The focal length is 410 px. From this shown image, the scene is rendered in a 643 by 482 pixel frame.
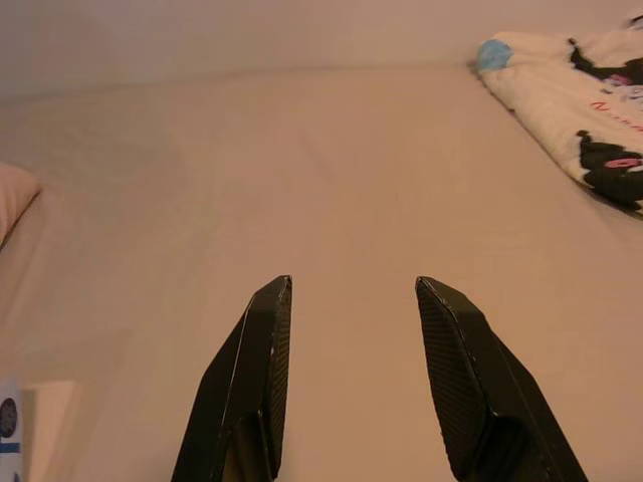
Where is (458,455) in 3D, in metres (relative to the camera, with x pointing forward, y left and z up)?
(0.079, -0.026, -0.043)

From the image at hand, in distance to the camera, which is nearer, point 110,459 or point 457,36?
point 110,459

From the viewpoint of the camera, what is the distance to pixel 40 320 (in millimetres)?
494

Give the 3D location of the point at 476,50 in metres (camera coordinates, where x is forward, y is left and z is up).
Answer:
(0.945, -0.356, 0.430)

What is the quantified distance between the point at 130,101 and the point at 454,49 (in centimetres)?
73.5

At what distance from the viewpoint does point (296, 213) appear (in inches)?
23.52

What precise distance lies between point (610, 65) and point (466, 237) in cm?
65.0

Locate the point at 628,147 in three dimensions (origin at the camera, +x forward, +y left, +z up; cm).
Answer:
(64.1, -48.0, 13.9)

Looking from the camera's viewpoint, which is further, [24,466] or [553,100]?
[553,100]

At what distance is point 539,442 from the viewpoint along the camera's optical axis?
6.3 centimetres

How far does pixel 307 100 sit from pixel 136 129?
34.4cm

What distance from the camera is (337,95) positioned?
0.84 meters

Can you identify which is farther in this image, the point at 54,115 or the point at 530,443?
the point at 54,115

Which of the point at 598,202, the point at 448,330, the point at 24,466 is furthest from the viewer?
the point at 598,202

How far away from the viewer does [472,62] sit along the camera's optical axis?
958mm

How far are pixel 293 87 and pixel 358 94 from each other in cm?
13.9

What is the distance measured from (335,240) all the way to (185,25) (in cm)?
61.1

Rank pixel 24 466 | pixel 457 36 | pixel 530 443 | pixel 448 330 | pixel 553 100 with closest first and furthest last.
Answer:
pixel 530 443, pixel 448 330, pixel 24 466, pixel 553 100, pixel 457 36

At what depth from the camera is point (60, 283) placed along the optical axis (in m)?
0.53

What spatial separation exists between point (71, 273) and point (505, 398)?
1.967 ft

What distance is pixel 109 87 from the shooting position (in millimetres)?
911

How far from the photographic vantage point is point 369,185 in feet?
2.11

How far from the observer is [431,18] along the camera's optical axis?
34.80 inches
